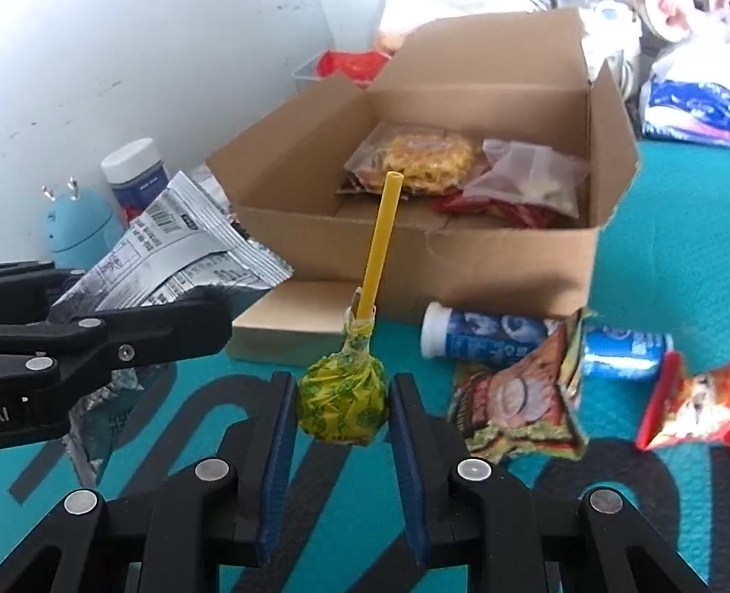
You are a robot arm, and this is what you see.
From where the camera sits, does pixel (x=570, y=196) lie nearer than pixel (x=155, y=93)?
yes
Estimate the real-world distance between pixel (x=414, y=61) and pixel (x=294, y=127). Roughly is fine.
Looks like 20 cm.
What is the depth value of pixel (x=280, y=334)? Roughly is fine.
It's about 26 cm away.
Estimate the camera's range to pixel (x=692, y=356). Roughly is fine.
It's 22 cm away.
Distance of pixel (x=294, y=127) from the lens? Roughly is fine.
Somewhere near 35 cm.
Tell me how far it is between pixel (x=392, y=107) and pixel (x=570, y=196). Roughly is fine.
22 cm
